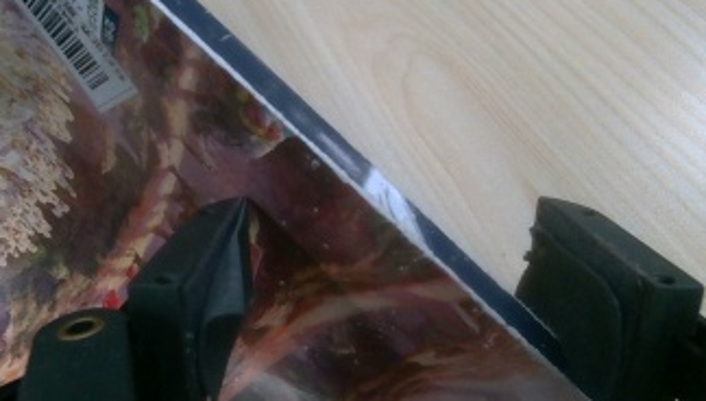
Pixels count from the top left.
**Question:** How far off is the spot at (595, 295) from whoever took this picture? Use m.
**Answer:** Around 0.074 m.

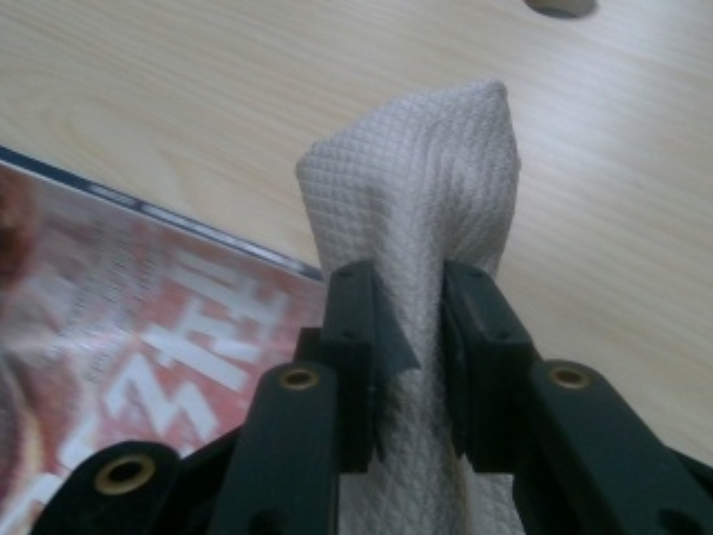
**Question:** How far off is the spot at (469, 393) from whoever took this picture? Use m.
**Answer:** Around 0.076 m.

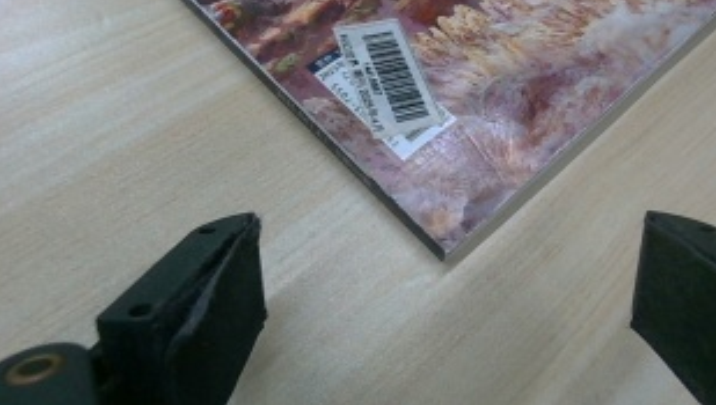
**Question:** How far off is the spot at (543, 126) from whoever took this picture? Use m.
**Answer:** Around 0.131 m.

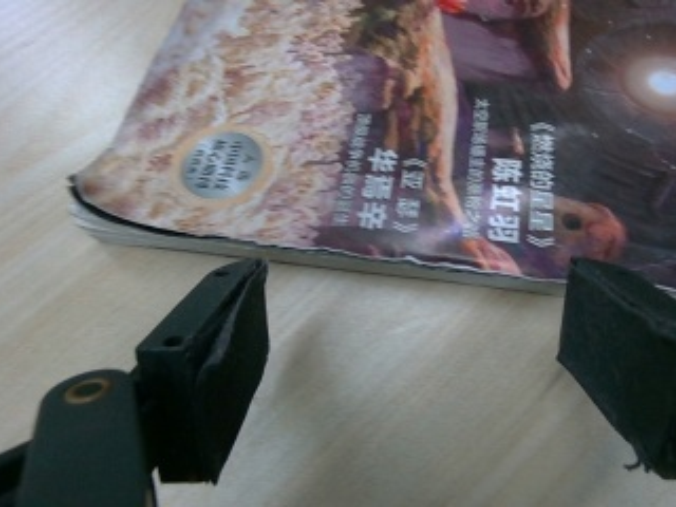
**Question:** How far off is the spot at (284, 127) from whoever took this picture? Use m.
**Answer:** Around 0.138 m.

